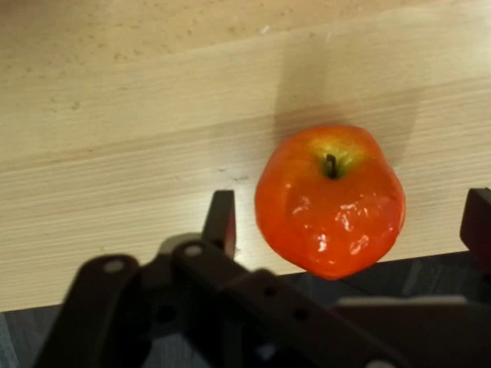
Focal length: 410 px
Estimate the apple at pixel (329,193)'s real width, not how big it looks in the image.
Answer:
Best guess: 7.2 centimeters.
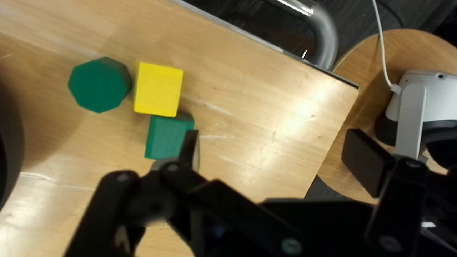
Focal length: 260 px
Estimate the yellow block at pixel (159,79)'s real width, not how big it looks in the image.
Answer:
Best guess: 3.4 centimeters.
